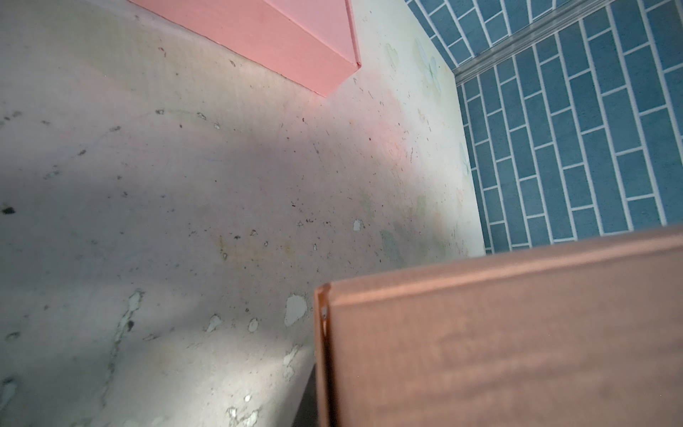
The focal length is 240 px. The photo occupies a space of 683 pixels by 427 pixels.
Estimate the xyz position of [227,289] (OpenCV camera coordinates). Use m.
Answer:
(-0.060, 0.030, 0.138)

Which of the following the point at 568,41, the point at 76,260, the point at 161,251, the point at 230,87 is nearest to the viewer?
the point at 76,260

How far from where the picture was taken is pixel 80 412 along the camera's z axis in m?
0.091

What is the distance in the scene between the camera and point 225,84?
0.510ft

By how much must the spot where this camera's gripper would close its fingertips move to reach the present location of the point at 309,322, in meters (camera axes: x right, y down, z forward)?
(-0.016, 0.011, 0.082)

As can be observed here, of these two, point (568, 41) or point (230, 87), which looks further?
point (568, 41)

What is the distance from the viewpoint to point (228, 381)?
0.428 feet

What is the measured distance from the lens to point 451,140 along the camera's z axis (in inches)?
21.52

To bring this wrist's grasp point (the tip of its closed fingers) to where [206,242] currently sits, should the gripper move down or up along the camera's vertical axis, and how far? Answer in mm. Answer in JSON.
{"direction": "up", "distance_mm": 46}

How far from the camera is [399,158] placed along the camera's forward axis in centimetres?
32.9

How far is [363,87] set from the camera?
0.287 m

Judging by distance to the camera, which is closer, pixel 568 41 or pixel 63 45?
pixel 63 45

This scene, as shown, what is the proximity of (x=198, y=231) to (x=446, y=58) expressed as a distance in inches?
31.29

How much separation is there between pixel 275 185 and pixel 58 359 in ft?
0.421

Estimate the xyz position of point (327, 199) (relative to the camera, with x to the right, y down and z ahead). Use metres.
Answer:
(-0.004, -0.027, 0.210)

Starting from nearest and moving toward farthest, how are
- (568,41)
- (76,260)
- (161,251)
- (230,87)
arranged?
(76,260) < (161,251) < (230,87) < (568,41)

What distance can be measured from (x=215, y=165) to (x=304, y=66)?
0.347 ft

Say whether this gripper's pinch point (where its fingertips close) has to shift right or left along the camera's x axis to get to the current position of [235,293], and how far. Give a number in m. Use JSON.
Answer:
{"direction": "left", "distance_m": 0.056}

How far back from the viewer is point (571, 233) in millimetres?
561

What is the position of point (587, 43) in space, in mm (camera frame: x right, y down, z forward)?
(575, -400, 542)

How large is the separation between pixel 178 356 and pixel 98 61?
135mm

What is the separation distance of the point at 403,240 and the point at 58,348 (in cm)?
28.7

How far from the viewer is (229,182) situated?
148 mm

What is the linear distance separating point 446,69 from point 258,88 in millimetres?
638

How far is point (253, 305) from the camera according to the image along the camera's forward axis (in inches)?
5.79

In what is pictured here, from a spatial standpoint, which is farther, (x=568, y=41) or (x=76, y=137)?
(x=568, y=41)

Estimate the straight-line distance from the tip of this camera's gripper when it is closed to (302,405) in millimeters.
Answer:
25
